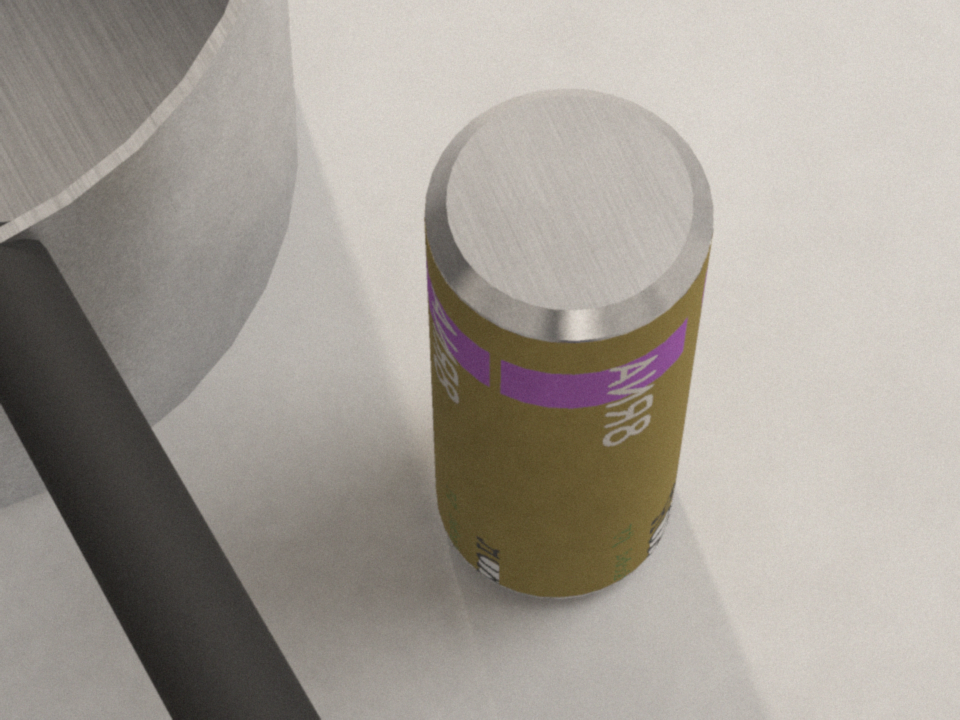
the can at (562, 335) z-depth - 49.6 cm.
point (269, 111) z-depth - 59.8 cm.
point (242, 591) z-depth - 48.0 cm.
point (798, 580) z-depth - 61.5 cm.
